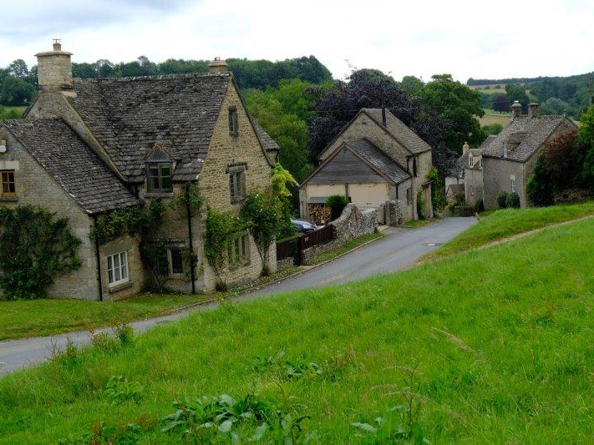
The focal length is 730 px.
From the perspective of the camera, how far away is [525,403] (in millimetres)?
9162

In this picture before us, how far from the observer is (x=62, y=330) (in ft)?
75.1

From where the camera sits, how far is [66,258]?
89.7 feet

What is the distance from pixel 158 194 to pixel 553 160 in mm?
30835

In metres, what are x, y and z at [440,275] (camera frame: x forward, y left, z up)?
(17.94, -3.53, -1.32)

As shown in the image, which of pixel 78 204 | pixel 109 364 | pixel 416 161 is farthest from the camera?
pixel 416 161

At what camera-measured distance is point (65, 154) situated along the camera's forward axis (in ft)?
95.3

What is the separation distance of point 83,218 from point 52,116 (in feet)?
22.2

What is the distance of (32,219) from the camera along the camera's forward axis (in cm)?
2759

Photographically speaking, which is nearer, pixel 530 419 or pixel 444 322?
pixel 530 419

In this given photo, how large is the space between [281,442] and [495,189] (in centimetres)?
6324

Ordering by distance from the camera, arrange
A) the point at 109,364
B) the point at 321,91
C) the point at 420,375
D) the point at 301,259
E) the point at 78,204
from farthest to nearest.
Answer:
the point at 321,91 > the point at 301,259 > the point at 78,204 > the point at 109,364 > the point at 420,375

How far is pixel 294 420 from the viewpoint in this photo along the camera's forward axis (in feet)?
27.2

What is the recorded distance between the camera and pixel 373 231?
161 feet

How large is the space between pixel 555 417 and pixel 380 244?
3572 cm

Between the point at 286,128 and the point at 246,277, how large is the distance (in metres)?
33.6

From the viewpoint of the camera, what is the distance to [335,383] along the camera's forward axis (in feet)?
34.9

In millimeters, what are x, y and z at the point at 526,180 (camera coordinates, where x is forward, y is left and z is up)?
(60034, -18870, 3432)

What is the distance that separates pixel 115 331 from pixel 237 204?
18043 mm

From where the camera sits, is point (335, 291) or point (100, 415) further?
point (335, 291)

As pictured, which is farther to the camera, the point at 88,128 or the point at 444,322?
the point at 88,128

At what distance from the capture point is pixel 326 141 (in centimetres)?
6806

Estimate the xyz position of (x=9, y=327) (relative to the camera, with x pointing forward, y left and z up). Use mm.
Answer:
(22546, 8980, -3289)
